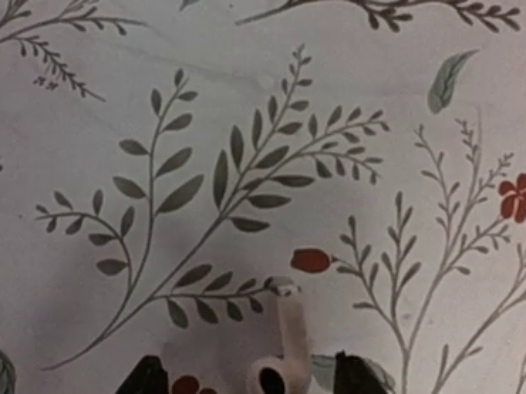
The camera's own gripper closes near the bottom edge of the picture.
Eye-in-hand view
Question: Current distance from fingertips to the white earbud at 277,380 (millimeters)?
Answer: About 17 mm.

